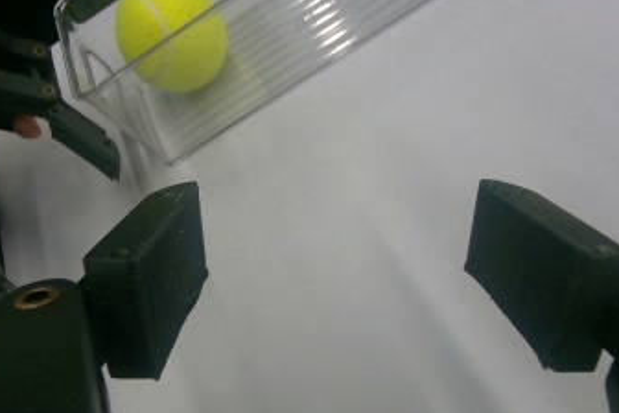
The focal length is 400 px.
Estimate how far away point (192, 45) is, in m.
0.233
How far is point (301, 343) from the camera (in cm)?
18.8
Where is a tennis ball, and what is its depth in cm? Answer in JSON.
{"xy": [183, 63], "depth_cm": 23.9}
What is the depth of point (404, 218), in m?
0.196
